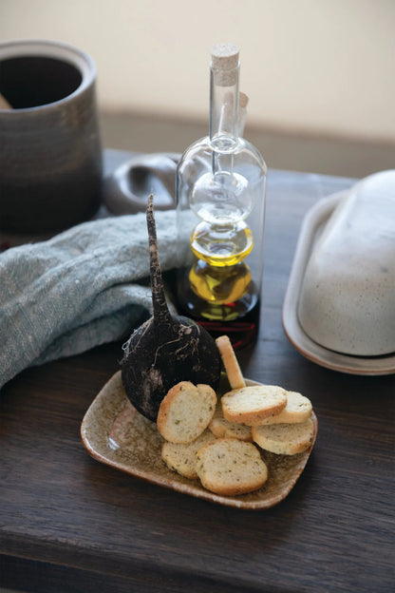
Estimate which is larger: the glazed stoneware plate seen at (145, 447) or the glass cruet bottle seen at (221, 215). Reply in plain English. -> When the glazed stoneware plate seen at (145, 447) is compared to the glass cruet bottle seen at (221, 215), the one with the greater longest dimension is the glass cruet bottle.
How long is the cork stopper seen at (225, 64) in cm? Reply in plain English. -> The actual length of the cork stopper seen at (225, 64) is close to 3.2 cm.
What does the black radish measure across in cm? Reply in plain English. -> In reality, the black radish is 6.7 cm wide.
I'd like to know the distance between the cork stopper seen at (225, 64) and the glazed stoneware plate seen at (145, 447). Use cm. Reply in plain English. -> From the cork stopper seen at (225, 64) to the glazed stoneware plate seen at (145, 447) it is 29.7 cm.
